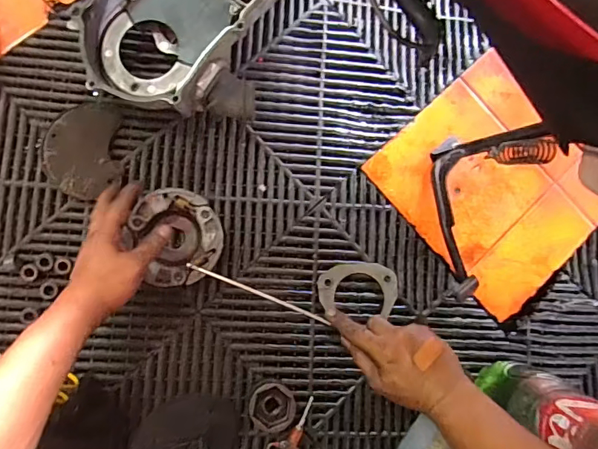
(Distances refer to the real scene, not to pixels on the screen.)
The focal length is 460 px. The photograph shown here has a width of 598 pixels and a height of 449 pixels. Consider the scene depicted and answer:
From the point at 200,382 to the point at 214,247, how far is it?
16.6 centimetres

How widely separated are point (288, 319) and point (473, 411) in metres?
0.23

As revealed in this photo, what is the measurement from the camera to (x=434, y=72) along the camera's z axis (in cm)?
65.9

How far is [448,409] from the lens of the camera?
1.480 ft

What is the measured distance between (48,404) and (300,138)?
40.9 centimetres

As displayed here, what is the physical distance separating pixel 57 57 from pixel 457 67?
54.2cm

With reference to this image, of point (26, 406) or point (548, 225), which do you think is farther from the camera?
point (548, 225)

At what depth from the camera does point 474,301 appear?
2.089 feet

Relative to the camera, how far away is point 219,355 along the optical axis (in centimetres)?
56.9

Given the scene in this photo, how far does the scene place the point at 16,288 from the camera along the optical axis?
52.6cm

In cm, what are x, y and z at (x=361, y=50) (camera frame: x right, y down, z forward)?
(8.5, -24.3, 63.8)

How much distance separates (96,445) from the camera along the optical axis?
533 millimetres

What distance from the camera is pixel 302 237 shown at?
59.5cm

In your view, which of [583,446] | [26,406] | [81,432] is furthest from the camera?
[81,432]

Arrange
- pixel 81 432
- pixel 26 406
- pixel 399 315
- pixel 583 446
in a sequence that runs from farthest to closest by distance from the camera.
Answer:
1. pixel 399 315
2. pixel 81 432
3. pixel 583 446
4. pixel 26 406

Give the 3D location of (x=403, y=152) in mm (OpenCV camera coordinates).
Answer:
(140, -99, 633)

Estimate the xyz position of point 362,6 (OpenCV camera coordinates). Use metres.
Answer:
(0.088, -0.305, 0.639)

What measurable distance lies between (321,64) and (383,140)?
133 mm

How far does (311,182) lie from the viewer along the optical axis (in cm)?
60.1

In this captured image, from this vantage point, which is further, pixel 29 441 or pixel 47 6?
pixel 47 6

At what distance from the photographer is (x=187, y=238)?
0.57 metres

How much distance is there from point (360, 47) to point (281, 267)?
1.057 feet

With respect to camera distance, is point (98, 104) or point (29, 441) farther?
point (98, 104)
